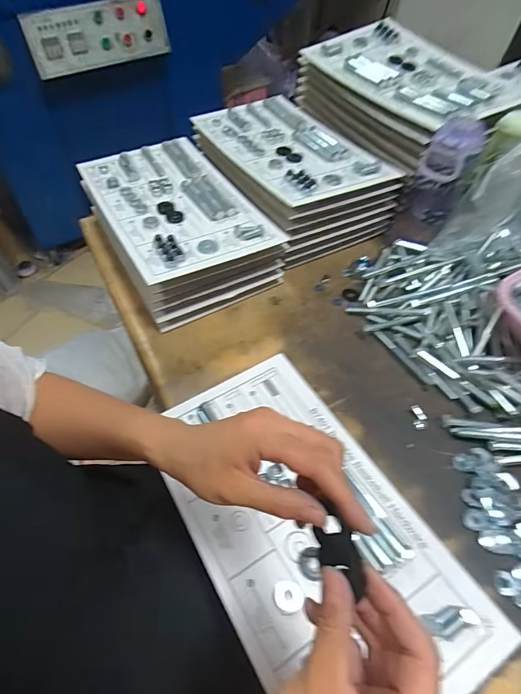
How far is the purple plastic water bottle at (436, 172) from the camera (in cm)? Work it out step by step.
Endpoints: (469, 115), (407, 241)
True size ~ 22.6 cm
Size in the image = sqrt((469 - 407)**2 + (241 - 115)**2) = 140 px
Focal length ~ 380 px
Distance from the camera = focal length * true size / size in the image = 380 * 22.6 / 140 = 61.3 cm
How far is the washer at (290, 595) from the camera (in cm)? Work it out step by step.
Endpoints: (288, 580), (288, 614)
True size ~ 3.3 cm
Size in the image = 614 - 580 = 34 px
Distance from the camera = focal length * true size / size in the image = 380 * 3.3 / 34 = 36.9 cm
